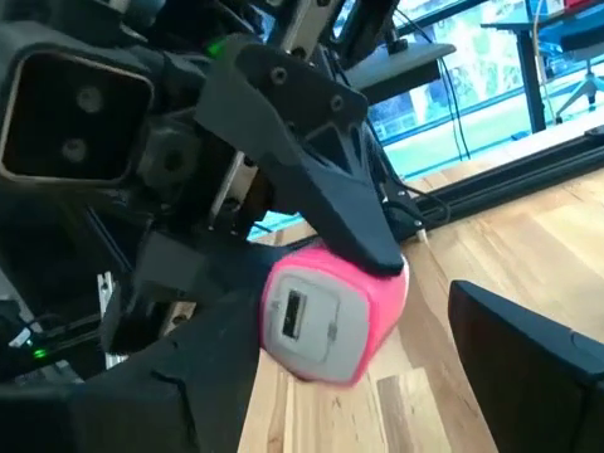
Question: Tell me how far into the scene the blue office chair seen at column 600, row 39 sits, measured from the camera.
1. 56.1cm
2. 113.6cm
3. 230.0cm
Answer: 3. 230.0cm

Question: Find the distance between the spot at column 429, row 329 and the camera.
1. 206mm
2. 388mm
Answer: 2. 388mm

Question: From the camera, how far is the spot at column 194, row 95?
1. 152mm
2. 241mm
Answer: 1. 152mm

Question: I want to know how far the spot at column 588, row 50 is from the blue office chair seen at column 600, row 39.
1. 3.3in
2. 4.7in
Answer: 1. 3.3in

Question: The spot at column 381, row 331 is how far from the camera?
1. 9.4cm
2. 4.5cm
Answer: 1. 9.4cm

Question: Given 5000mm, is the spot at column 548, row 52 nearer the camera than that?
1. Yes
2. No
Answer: 1. Yes

